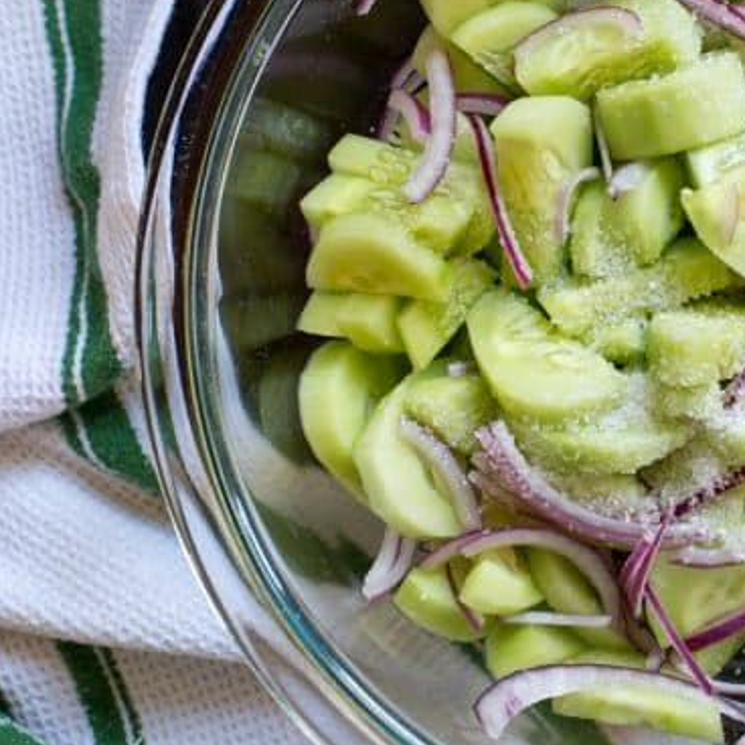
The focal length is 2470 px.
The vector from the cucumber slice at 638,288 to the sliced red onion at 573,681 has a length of 9 centimetres.
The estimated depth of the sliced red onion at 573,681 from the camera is 53 centimetres.
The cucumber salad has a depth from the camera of 54 centimetres.
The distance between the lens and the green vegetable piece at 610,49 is 53 centimetres.
